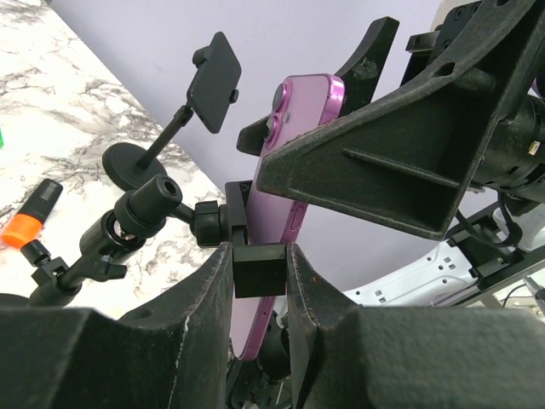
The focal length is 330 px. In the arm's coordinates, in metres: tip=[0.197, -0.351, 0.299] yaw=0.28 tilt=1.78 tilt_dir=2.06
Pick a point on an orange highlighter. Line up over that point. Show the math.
Orange highlighter: at (23, 229)
Spot straight below the gripper: (260, 250)
Offset right in the picture ≈ -0.111 m
Offset up in the picture ≈ 0.167 m
Picture right, in the arm's axes = (cos(yaw), sin(yaw)) = (cos(0.28), sin(0.28)) = (0.961, 0.276)
Picture up, in the arm's axes = (-sin(yaw), cos(yaw)) = (-0.276, 0.961)
Move = offset right · picture right + offset up · picture up = -0.111 · (0.961, 0.276) + 0.167 · (-0.276, 0.961) = (-0.153, 0.130) m
Goal = tip + move = (0.197, -0.351) + (-0.153, 0.130) = (0.044, -0.221) m
Distance to move = √((-0.153)² + 0.130²) = 0.201 m
Already lined up (within 0.02 m)? 0.201 ≥ 0.02, so no
